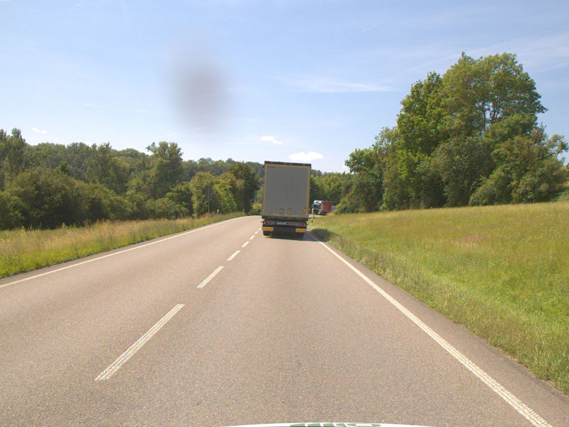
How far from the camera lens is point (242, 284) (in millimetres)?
11579

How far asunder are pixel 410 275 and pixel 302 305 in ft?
13.9

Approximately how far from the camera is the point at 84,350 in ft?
20.7

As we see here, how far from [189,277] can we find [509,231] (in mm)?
13762

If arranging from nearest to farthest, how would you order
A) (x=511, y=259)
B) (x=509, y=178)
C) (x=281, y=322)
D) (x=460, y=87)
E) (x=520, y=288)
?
(x=281, y=322) → (x=520, y=288) → (x=511, y=259) → (x=509, y=178) → (x=460, y=87)

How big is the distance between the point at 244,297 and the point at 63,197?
71754 mm

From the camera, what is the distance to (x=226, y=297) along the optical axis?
9860mm

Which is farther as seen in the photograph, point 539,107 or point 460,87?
point 539,107

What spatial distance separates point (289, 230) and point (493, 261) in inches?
689

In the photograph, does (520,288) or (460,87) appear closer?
(520,288)

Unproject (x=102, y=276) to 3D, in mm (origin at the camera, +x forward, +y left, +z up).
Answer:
(12154, 3802, -1258)

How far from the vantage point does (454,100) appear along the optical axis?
231 feet

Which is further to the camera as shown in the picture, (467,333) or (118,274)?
(118,274)

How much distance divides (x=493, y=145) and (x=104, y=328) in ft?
211

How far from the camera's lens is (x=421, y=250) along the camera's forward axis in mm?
21371

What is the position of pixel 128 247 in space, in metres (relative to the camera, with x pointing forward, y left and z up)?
(20.12, 5.40, -1.12)

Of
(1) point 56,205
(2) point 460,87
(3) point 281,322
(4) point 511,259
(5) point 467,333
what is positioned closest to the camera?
(5) point 467,333

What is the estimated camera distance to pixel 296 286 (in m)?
11.3

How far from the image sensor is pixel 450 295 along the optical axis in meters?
9.83

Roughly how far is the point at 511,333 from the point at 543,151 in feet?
174

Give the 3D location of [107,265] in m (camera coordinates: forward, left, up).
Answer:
(14.30, 4.35, -1.22)

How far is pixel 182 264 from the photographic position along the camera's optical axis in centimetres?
1505

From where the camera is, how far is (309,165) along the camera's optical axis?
30.6 m
